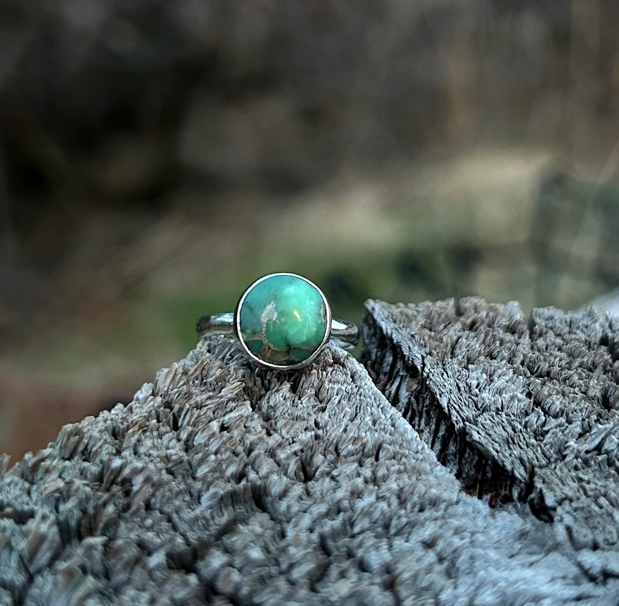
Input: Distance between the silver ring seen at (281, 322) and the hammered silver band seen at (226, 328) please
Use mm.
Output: 8 mm.
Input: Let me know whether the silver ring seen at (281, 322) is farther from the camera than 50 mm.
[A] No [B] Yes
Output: [B] Yes
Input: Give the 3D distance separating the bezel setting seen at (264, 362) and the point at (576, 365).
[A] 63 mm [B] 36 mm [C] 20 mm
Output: [B] 36 mm
